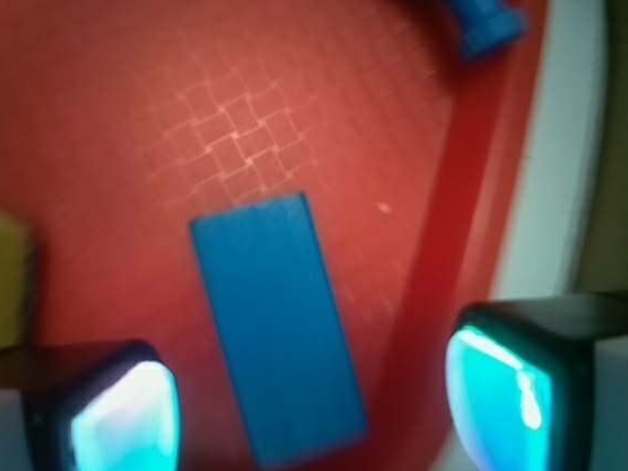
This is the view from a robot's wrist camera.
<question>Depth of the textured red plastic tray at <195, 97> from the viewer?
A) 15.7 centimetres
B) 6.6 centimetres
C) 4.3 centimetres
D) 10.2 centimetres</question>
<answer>D)</answer>
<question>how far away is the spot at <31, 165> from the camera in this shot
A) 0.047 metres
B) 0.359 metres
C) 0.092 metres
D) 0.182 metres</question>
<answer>C)</answer>
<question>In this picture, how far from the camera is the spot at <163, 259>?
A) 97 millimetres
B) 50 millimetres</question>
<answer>A)</answer>
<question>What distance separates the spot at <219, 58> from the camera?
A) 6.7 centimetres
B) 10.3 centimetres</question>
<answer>B)</answer>
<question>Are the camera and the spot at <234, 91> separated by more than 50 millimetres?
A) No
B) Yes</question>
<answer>B)</answer>
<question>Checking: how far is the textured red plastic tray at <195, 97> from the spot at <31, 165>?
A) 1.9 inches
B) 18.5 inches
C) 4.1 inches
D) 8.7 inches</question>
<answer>A)</answer>
